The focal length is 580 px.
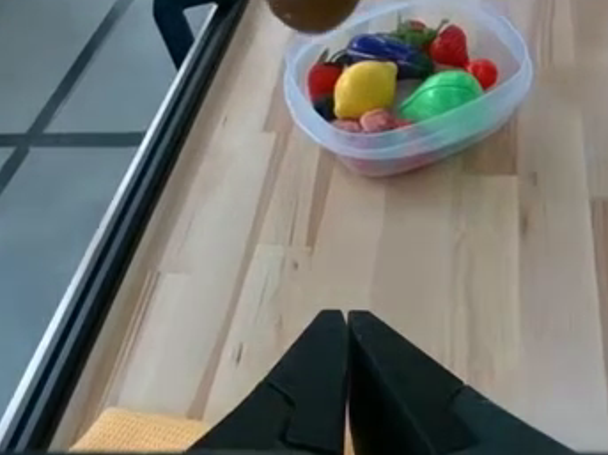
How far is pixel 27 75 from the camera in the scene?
2.428 m

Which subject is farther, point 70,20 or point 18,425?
point 70,20

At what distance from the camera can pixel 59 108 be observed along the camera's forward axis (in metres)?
2.208

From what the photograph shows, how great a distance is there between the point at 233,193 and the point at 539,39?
292mm

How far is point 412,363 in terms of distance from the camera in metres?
0.080

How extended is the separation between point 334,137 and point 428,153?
6.8 centimetres

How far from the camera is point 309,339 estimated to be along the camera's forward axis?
3.57 inches

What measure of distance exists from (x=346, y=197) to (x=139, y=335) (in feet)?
0.580

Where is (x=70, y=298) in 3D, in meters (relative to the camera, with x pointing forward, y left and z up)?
(0.406, 0.167, -0.051)

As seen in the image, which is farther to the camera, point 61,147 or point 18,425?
point 61,147

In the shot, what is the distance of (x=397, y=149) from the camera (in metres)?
0.403

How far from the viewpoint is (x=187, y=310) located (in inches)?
15.49

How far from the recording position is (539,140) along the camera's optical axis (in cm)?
42.0

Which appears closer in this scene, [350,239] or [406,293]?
[406,293]

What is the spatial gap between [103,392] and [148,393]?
32 mm

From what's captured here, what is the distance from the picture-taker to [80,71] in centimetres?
234.8

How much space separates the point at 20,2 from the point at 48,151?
1349mm

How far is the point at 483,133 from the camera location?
1.353 feet

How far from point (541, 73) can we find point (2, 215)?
1.838 metres

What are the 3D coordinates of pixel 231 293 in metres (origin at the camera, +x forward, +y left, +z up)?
(0.395, 0.050, -0.045)

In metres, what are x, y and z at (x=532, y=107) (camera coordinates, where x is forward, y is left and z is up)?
(0.443, -0.176, 0.092)

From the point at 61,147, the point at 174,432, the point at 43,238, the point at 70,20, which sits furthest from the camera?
the point at 70,20

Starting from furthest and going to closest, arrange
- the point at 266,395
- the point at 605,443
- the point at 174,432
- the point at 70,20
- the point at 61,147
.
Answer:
the point at 70,20 → the point at 61,147 → the point at 174,432 → the point at 605,443 → the point at 266,395
